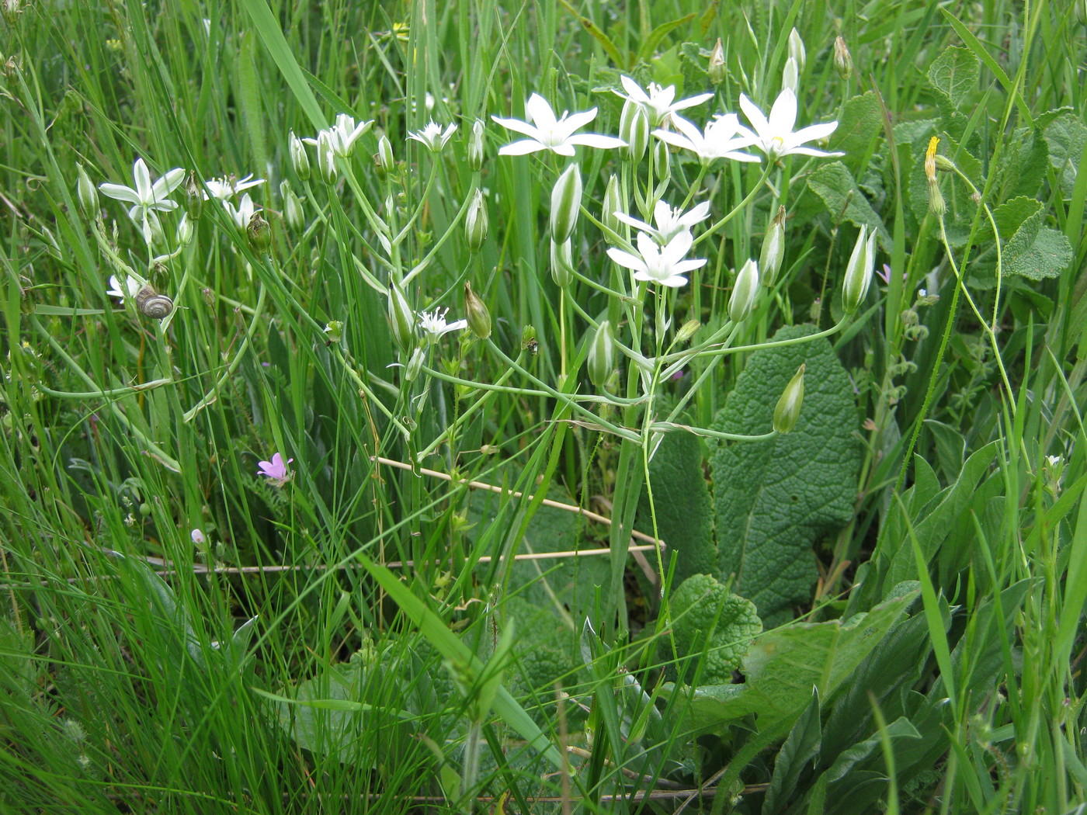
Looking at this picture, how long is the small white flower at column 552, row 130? 3.4cm
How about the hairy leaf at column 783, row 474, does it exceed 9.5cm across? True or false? false
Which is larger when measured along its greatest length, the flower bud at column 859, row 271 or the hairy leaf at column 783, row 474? the hairy leaf
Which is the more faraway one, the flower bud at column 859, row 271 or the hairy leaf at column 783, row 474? the hairy leaf
